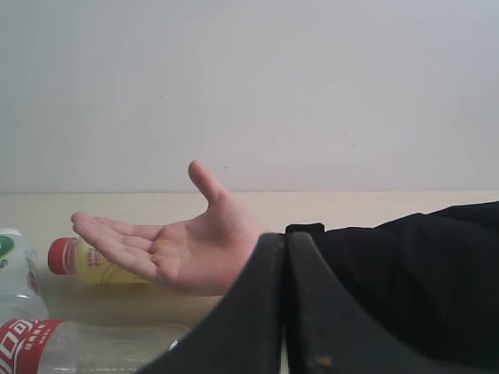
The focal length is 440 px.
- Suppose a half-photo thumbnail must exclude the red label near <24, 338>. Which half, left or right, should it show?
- Right.
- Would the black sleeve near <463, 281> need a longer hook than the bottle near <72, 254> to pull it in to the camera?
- No.
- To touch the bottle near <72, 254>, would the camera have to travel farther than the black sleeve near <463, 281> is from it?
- Yes.
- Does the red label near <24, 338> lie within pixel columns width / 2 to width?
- No.
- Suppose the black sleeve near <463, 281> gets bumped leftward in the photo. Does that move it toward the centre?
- Yes.
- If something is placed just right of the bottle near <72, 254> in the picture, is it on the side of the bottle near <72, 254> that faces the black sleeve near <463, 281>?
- Yes.
